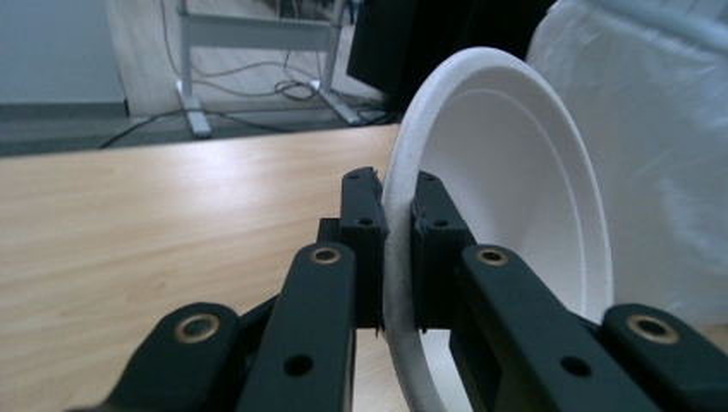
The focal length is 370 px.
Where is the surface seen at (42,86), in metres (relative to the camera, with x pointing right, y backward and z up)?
(-1.142, -1.315, 0.423)

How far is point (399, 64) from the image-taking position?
1.806 meters

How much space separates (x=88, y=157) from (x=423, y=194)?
1.337 feet

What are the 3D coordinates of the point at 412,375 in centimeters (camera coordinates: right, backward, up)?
(1.3, -9.3, -4.3)

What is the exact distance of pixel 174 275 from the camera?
0.293 metres

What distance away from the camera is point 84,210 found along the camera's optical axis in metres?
0.323

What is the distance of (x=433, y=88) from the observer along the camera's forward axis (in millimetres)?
115

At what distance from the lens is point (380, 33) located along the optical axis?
1864mm

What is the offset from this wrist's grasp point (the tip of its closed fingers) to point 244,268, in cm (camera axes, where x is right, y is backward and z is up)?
(-11.0, -20.1, -4.7)

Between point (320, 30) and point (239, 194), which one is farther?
point (320, 30)

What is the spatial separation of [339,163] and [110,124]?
4.609ft

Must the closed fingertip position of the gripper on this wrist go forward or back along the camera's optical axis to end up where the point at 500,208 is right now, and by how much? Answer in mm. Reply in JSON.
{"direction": "forward", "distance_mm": 90}

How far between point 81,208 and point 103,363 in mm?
157

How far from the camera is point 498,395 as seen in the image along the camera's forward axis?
6.3 centimetres

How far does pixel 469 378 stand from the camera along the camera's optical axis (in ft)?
0.246

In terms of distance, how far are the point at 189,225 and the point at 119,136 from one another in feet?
4.446

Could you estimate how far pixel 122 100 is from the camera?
148.7cm

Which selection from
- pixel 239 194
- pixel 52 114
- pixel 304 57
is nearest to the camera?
pixel 239 194

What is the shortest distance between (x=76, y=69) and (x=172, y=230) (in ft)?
4.727

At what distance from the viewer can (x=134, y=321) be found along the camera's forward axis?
0.257m

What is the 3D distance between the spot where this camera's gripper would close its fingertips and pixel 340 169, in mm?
358

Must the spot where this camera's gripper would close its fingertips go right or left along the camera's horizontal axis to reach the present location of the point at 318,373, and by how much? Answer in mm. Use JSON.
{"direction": "left", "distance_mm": 17}

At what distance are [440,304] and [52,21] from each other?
1.674 m

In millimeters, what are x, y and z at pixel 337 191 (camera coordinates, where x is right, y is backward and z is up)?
(-28, -427, 16)

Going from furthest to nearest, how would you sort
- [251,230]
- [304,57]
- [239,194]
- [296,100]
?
[304,57], [296,100], [239,194], [251,230]

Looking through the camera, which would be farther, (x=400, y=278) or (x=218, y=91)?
(x=218, y=91)

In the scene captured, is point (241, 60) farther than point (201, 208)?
Yes
